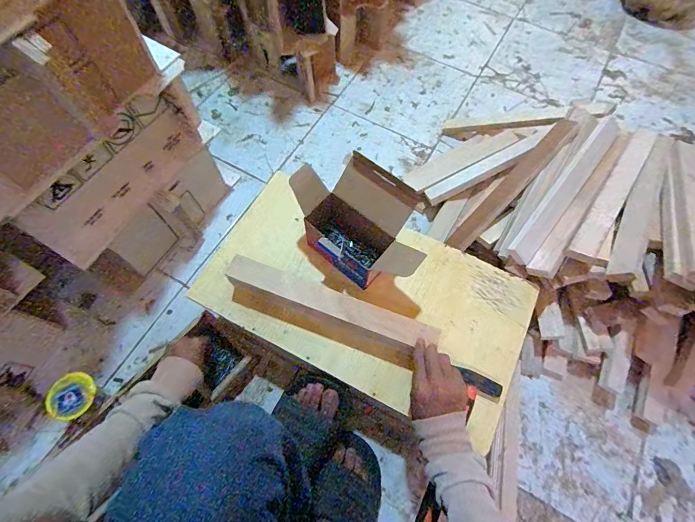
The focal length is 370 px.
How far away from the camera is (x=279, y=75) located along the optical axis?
3.254 ft

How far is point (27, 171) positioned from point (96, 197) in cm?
12.5

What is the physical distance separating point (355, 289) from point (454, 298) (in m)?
0.169

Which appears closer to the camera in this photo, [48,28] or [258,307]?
[48,28]

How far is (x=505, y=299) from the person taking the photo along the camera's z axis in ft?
2.082

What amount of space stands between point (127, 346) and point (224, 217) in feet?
1.054

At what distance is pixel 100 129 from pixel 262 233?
0.287 metres

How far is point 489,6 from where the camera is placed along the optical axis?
45.31 inches

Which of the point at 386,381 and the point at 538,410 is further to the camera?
the point at 538,410

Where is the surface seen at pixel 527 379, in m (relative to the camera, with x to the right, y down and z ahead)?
(0.338, 0.222, 0.695)

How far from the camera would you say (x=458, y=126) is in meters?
0.954

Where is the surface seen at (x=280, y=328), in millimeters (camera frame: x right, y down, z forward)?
(-110, 111, 606)

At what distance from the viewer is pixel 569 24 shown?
111.9cm

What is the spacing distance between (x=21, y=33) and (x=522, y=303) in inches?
30.21

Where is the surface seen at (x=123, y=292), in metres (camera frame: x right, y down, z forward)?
(-0.447, 0.062, 0.738)

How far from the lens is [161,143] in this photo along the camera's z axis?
0.669m

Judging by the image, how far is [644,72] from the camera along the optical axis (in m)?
1.024

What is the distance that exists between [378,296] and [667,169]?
551mm

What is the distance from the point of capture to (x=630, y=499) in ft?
2.041

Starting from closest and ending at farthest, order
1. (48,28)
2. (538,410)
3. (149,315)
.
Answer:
(48,28) → (538,410) → (149,315)

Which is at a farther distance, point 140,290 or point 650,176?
point 140,290

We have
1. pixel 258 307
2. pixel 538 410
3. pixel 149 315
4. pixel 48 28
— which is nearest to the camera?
pixel 48 28

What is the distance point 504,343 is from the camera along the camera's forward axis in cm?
60.3
